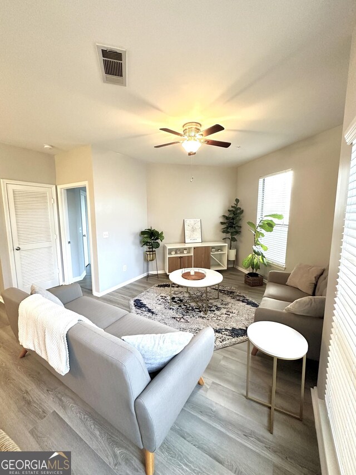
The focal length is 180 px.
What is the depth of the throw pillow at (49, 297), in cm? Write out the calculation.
Opposite edges: (30, 291), (63, 304)
Real size ≈ 34.6 cm
Size in pixels = √((63 − 30)² + (304 − 291)²) = 35 px
Depth = focal length × real size ÷ size in pixels = 180 × 34.6 ÷ 35 = 177.9 cm
